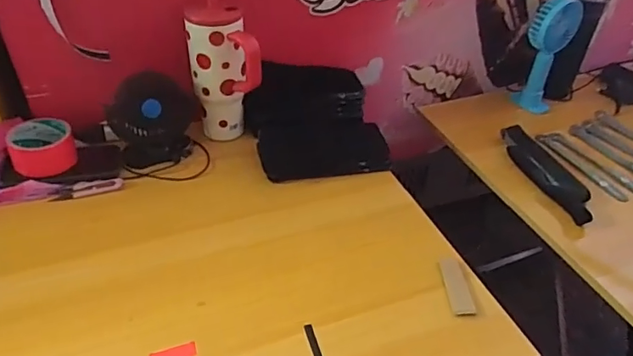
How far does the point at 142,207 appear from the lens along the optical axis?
683mm

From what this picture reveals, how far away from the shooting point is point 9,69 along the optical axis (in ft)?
2.538

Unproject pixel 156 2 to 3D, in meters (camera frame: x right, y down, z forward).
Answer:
(-0.245, -0.269, 0.766)

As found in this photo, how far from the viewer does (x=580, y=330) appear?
1136 millimetres

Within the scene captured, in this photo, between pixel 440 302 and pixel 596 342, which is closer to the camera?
pixel 440 302

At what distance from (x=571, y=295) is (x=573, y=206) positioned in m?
0.467

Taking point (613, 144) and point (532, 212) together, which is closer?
point (532, 212)

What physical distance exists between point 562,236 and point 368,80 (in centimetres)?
44.5

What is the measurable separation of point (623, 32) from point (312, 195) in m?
0.869

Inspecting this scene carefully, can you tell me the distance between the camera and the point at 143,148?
802 millimetres

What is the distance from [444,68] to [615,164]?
366 mm

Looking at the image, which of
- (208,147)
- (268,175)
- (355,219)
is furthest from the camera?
(208,147)

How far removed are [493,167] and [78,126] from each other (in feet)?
2.354

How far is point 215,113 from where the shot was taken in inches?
32.20

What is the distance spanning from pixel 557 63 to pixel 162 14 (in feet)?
2.418

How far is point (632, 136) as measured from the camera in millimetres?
967

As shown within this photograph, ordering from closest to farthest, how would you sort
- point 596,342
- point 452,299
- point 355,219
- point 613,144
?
point 452,299, point 355,219, point 613,144, point 596,342

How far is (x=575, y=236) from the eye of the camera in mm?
785

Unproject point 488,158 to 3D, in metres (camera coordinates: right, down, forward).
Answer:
(0.311, -0.035, 0.905)

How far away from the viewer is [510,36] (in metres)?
1.033

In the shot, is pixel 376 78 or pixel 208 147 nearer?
pixel 208 147

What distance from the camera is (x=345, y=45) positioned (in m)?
0.912

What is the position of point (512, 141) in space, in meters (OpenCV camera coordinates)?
(0.357, -0.066, 0.913)
